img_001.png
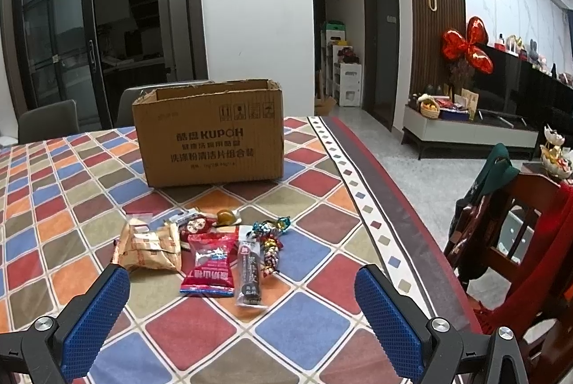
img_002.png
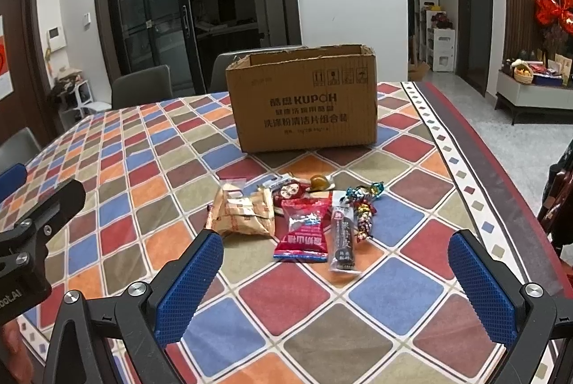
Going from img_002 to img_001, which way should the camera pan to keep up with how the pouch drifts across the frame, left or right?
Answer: Left.
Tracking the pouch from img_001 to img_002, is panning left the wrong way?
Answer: Yes.
